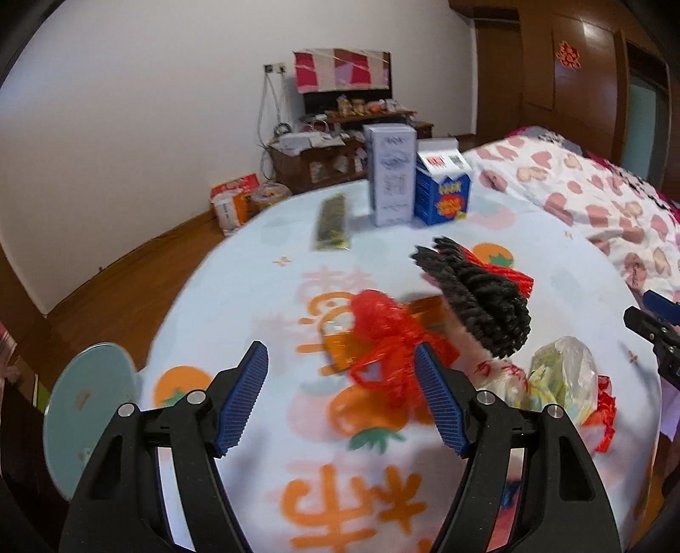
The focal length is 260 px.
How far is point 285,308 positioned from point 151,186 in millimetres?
1861

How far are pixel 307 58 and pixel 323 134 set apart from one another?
2.154ft

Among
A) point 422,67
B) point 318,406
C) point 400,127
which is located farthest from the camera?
point 422,67

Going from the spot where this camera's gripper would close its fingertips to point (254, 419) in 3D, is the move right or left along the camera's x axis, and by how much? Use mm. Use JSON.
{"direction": "left", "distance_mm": 62}

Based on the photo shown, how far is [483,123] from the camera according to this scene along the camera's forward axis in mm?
3097

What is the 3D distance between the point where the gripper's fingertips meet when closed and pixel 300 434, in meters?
0.080

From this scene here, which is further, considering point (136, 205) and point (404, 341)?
point (136, 205)

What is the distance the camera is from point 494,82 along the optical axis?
2.463 metres

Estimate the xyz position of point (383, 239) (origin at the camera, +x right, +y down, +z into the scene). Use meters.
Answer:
(0.054, -0.050, 0.323)

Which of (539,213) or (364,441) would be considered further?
(539,213)

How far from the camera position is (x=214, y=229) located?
1.692 m

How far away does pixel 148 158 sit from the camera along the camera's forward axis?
129.2cm

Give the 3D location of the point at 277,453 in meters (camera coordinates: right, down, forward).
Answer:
(-0.042, 0.117, 0.145)

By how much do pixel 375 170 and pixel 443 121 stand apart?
3431mm

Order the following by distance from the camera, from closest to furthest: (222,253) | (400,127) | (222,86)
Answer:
1. (400,127)
2. (222,253)
3. (222,86)

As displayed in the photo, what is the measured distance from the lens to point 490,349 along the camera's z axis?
11.8 centimetres

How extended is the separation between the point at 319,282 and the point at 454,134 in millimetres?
3862

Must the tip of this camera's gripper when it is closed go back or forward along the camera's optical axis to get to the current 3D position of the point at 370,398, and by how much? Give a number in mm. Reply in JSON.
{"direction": "forward", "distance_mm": 45}

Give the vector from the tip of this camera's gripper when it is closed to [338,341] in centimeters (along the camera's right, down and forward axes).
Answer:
(-0.1, 1.4, 7.3)

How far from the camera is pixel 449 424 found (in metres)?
0.069

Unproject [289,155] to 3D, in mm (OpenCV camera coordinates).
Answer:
(-343, -842, 1611)

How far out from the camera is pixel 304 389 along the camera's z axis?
7.24 inches

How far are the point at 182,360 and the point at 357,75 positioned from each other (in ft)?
7.648

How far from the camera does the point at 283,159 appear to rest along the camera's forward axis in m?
1.728

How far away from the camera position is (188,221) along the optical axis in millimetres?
1719

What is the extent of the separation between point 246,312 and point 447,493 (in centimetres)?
23.0

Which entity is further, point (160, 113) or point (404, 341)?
point (160, 113)
